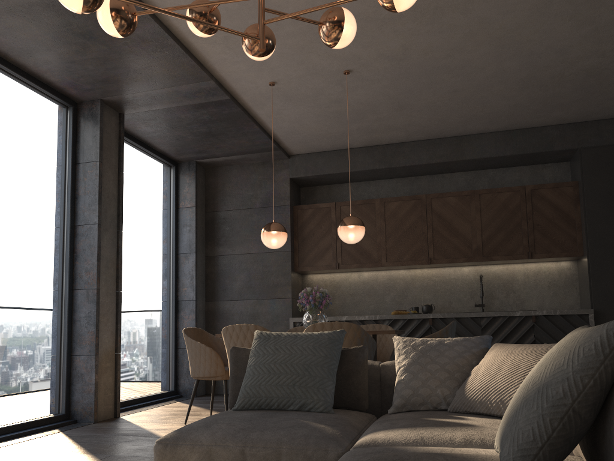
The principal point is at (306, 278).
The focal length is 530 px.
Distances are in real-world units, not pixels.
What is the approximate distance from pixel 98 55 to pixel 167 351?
3.52 meters

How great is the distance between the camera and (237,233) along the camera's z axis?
274 inches

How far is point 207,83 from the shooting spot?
4.76 m

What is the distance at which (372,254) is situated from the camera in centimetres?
659

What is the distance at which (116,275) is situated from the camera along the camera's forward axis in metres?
5.16

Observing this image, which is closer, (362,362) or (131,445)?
(362,362)

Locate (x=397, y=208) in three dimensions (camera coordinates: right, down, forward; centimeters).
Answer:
(112, -87, 655)

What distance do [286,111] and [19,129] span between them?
250 cm

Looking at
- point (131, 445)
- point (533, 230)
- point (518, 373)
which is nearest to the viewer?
point (518, 373)

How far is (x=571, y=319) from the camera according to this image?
571 centimetres

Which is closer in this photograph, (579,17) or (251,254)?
(579,17)

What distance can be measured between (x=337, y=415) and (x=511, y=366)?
81cm

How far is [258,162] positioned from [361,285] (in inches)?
83.0

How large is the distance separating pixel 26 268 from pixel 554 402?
4.33 m

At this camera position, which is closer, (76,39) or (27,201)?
(76,39)

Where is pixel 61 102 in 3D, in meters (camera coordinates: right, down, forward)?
(-2.29, -1.64, 4.93)

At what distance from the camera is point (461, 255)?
6.30m

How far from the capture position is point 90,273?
4.86 m

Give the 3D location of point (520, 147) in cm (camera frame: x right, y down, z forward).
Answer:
(246, -151, 609)

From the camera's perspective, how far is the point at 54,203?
15.7 ft

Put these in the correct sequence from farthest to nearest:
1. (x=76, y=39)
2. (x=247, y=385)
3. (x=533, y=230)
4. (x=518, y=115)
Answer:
(x=533, y=230) → (x=518, y=115) → (x=76, y=39) → (x=247, y=385)

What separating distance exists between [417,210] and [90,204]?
12.2 feet

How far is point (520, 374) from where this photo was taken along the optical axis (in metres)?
2.24
